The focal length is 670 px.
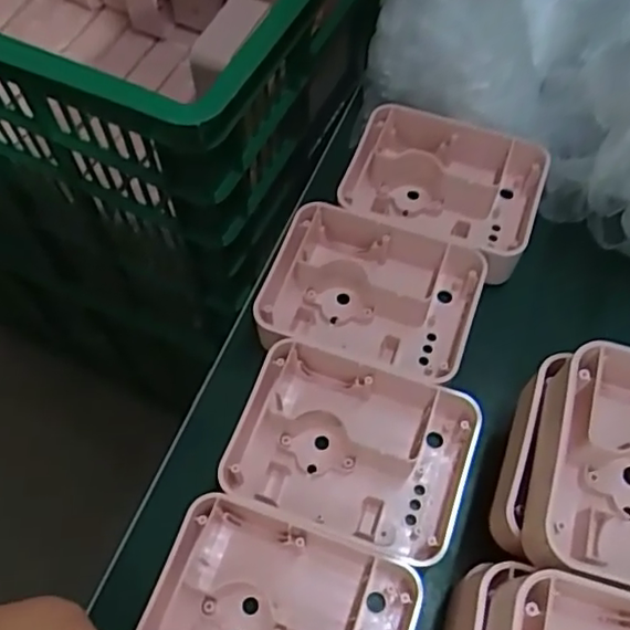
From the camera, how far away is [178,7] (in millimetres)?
773

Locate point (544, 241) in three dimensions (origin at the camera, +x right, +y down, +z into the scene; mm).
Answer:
(171, -55, 502)

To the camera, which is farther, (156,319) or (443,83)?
(156,319)

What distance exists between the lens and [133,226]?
64.6 centimetres

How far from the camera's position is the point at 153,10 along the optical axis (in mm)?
763

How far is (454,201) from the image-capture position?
47.3 centimetres

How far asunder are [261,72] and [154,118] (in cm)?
8.6

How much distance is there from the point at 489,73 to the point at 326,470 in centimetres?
28.4

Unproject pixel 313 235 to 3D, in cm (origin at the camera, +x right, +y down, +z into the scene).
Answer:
(-0.1, -5.4, 46.5)

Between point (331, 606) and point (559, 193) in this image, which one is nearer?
point (331, 606)

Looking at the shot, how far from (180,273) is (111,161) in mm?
181

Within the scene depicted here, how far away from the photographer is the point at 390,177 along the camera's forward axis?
19.00 inches

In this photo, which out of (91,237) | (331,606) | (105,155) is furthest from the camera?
(91,237)

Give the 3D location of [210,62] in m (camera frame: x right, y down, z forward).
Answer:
(-0.092, -0.222, 0.593)

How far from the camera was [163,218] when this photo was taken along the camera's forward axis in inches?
22.85

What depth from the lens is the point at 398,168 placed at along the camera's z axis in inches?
18.67

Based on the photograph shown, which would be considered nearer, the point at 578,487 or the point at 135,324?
the point at 578,487

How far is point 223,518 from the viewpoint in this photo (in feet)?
1.23

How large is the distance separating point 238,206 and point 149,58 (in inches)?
12.12

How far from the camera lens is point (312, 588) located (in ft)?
1.21

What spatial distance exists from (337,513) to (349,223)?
0.606ft

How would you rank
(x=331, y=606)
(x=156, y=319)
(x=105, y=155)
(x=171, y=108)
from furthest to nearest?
(x=156, y=319) > (x=105, y=155) > (x=171, y=108) > (x=331, y=606)

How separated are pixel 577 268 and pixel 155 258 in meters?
0.40
